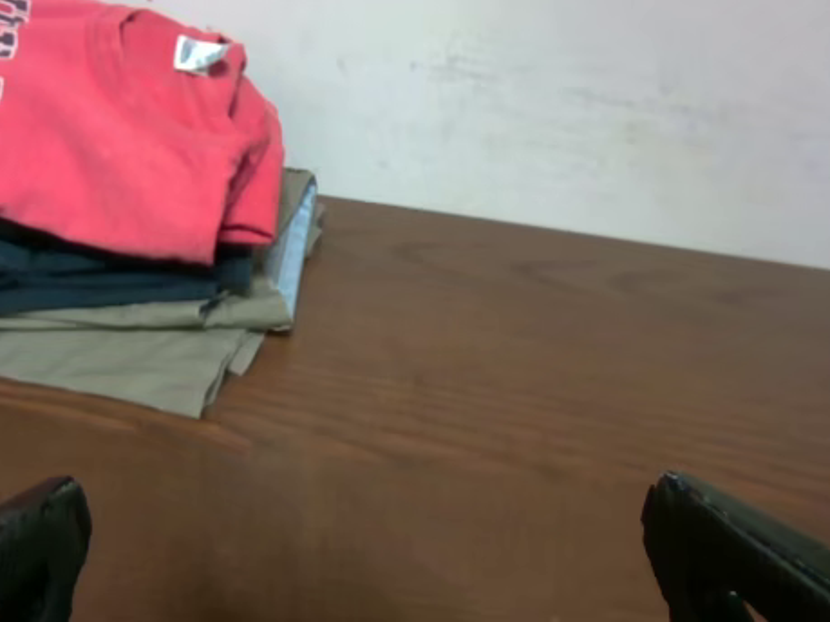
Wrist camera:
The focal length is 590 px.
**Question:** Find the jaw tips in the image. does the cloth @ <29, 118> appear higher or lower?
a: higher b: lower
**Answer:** a

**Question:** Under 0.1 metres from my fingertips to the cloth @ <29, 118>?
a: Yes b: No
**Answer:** b

